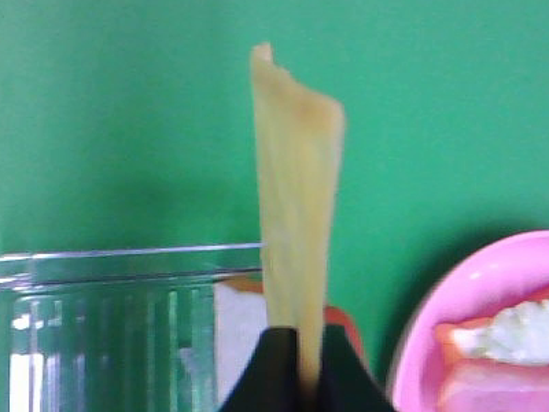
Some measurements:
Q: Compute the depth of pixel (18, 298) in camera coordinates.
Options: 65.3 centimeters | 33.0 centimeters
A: 33.0 centimeters
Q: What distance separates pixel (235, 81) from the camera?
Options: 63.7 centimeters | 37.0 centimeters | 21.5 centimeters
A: 37.0 centimeters
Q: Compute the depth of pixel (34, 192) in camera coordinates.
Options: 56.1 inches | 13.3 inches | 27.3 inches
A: 13.3 inches
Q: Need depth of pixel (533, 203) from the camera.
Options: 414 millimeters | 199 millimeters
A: 414 millimeters
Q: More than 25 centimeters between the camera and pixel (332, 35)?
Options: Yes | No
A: Yes
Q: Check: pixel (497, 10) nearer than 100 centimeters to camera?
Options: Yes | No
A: Yes
